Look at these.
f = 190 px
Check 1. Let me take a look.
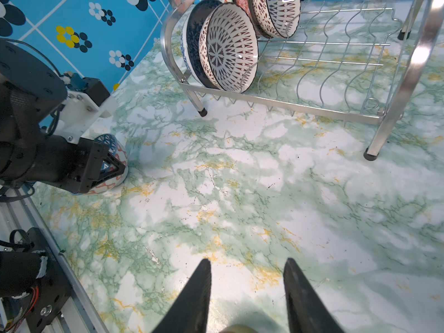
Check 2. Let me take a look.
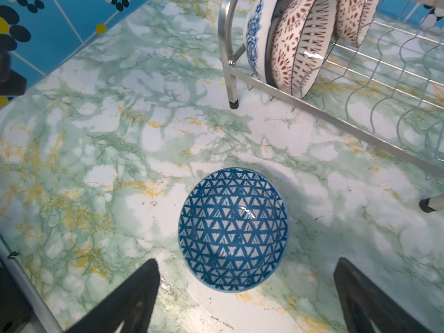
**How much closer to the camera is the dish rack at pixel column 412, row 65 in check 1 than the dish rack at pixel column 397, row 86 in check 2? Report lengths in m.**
0.154m.

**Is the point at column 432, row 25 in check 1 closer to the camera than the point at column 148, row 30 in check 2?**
Yes.

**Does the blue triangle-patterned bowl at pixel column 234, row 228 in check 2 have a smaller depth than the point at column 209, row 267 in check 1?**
No.

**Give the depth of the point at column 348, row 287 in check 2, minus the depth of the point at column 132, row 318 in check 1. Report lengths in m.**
-0.202m.

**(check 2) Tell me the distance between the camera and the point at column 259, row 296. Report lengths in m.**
0.217m.

